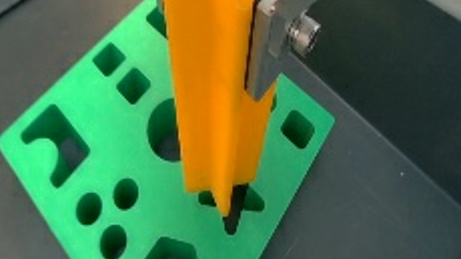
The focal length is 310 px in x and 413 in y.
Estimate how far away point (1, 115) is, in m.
0.356
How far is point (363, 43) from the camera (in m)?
0.328
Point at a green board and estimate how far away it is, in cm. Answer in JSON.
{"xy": [87, 191], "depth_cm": 26.8}
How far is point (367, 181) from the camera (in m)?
0.329
